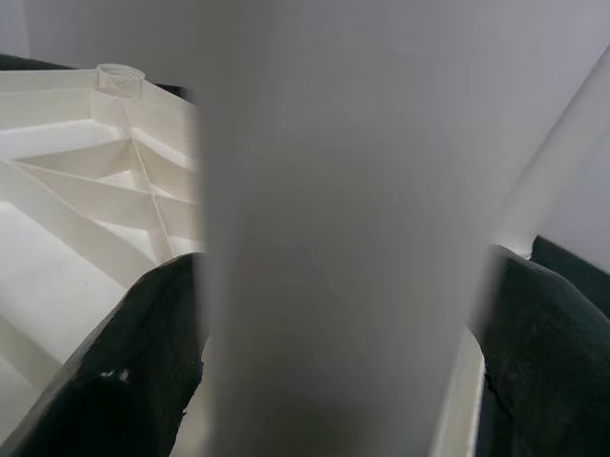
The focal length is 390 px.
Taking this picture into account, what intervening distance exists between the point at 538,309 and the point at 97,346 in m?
0.076

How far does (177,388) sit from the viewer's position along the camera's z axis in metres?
0.069

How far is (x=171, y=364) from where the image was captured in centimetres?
6.8

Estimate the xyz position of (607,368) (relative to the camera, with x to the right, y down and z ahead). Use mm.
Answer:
(46, 22, 58)

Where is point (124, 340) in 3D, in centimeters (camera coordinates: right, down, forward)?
(-2.9, 1.9, 6.1)

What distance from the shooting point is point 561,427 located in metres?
0.061

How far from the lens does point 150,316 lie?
0.066m

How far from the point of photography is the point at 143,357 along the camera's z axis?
0.201 feet

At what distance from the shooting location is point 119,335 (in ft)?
0.203

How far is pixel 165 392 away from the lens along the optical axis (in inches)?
2.59

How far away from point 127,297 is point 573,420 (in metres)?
0.081

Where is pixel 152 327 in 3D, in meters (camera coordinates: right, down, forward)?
(-0.026, 0.018, 0.065)

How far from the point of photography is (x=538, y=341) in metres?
0.067

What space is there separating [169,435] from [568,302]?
74mm

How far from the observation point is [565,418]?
0.061 m
